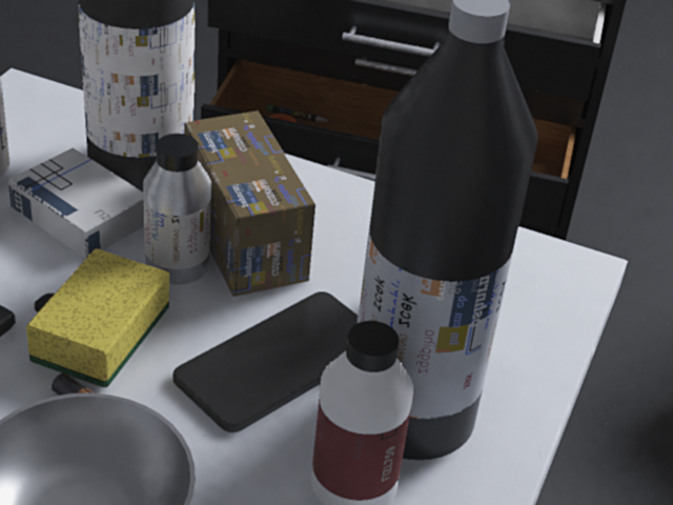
Seen from the camera, the sponge at (99, 318) lies at a depth of 84.7 cm.
Judging by eye, the box at (253, 204) is 89.2 cm from the camera.
The distance between the lens and the phone at (267, 362) is 86.4 cm.
From the viewpoint of this photo, the bottle at (178, 210) is 88.8 cm away.
The z-distance from the camera to pixel (416, 206) is 69.2 cm.
